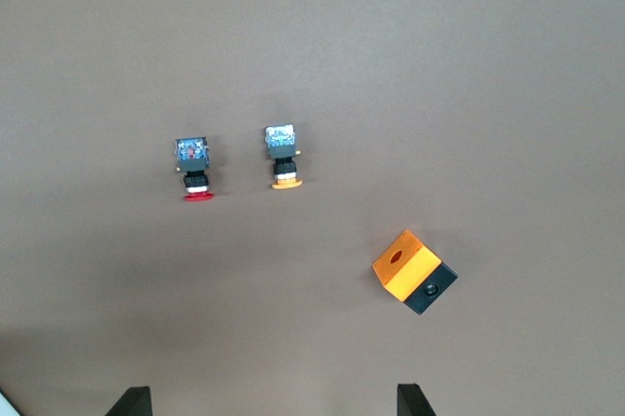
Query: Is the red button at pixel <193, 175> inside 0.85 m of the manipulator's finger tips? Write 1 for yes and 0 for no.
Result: 1
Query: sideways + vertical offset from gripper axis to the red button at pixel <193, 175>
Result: 0.121 m to the left and 0.100 m up
